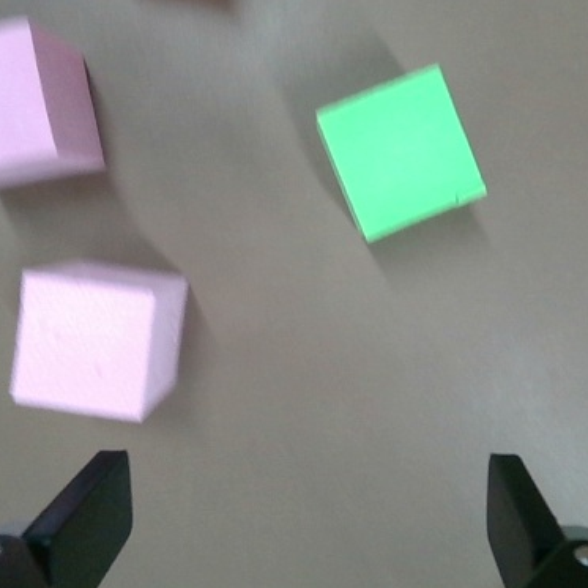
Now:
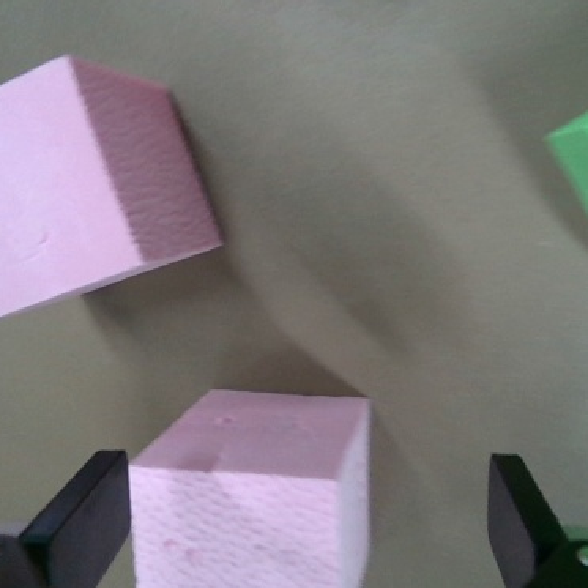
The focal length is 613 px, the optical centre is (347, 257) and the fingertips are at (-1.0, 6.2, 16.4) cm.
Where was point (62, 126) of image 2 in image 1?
[17, 60]
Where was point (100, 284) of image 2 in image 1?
[20, 174]
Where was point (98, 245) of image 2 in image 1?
[29, 137]
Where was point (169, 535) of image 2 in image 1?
[44, 321]
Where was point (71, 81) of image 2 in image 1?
[28, 34]
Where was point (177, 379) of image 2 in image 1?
[57, 251]
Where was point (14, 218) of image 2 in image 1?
out of view
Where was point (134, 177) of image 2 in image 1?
[57, 101]
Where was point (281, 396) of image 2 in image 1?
[127, 266]
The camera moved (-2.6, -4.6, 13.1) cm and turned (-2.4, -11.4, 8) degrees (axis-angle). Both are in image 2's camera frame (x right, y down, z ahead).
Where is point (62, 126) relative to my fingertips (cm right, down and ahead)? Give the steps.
In image 1: (17, 60)
Lens distortion: small
Corrected for the turn = (17, 60) rotated by (2.4, 11.4, -8) degrees = (134, 86)
Parallax in x = 134 − 62 = 72 px
Pixels from centre = 134 − 347 = -213 px
Depth = (focal length × move right − pixels from centre × move ahead) / parallax = (613 × (-2.6) − (-213) × 13.1) / 72 = (-1593.8 − (-2790.3)) / 72 = 1196.5 / 72 = 16.6 cm
Right of the camera = (x − centre x) × depth / focal length = (62 − 347) × 16.6 / 613 = -7.7 cm
Down from the camera = (y − centre y) × depth / focal length = (126 − 257) × 16.6 / 613 = -3.5 cm
Offset = (right, down, depth) − fingertips = (-7.7, -3.5, 16.6) − (-1.0, 6.2, 16.4) = (-6.7, -9.7, 0.2) cm
Would closing now pinch that exact spot? no
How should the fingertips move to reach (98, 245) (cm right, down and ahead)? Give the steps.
In image 1: (29, 137)
Lens distortion: small
Corrected for the turn = (29, 137) rotated by (2.4, 11.4, -8) degrees = (155, 155)
Parallax in y = 155 − 245 = -90 px
Pixels from centre = 155 − 257 = -102 px
Depth = (focal length × move down − pixels from centre × move ahead) / parallax = (613 × (-4.6) − (-102) × 13.1) / (-90) = (-2819.8 − (-1336.2)) / (-90) = -1483.6 / (-90) = 16.5 cm
Right of the camera = (x − centre x) × depth / focal length = (98 − 347) × 16.5 / 613 = -6.7 cm
Down from the camera = (y − centre y) × depth / focal length = (245 − 257) × 16.5 / 613 = -0.3 cm
Offset = (right, down, depth) − fingertips = (-6.7, -0.3, 16.5) − (-1.0, 6.2, 16.4) = (-5.7, -6.5, 0.1) cm
Would closing now pinch that exact spot? no
